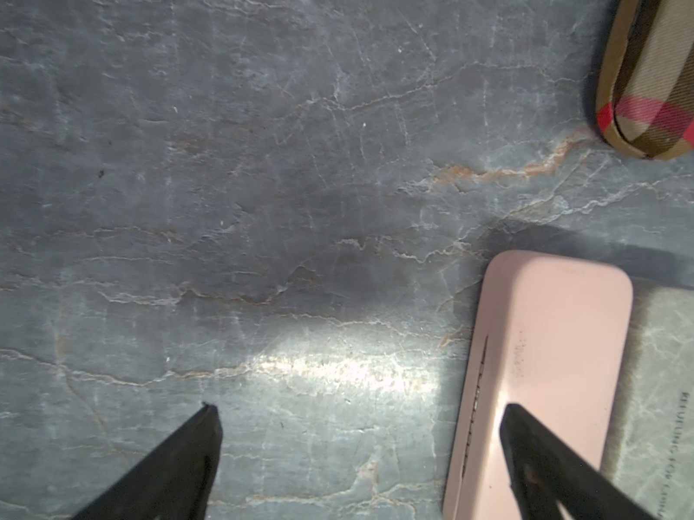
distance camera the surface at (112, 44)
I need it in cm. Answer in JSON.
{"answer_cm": 13.4}
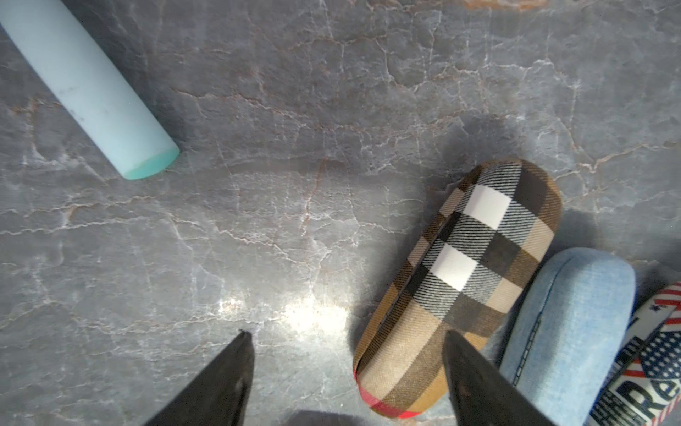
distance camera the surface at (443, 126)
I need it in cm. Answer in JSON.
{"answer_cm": 14.1}
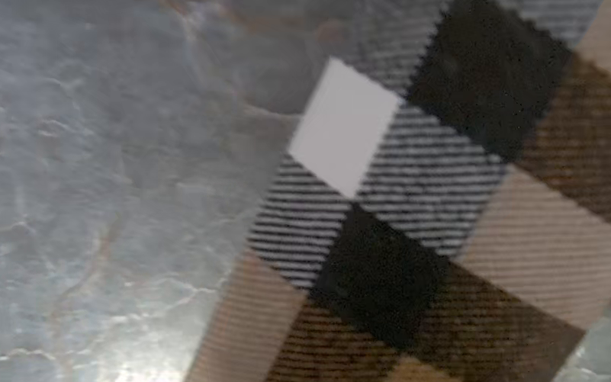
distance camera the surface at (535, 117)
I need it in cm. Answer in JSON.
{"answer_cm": 6.9}
